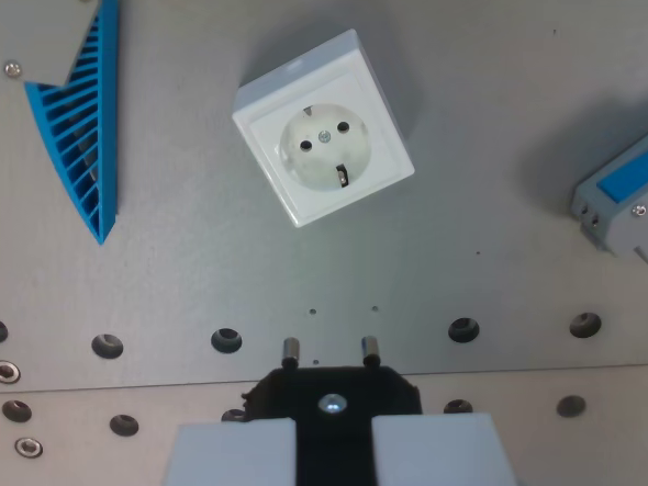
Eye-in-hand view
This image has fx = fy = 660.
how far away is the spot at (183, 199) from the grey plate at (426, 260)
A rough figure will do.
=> 13 cm
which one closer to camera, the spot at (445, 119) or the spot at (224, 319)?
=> the spot at (445, 119)
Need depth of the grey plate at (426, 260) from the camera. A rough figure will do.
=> 37 cm
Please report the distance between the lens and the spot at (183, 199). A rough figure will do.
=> 35 cm
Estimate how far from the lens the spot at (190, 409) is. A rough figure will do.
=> 42 cm
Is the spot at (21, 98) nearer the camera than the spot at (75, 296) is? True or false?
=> true
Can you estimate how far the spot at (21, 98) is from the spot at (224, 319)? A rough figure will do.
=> 16 cm
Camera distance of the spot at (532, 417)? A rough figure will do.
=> 42 cm
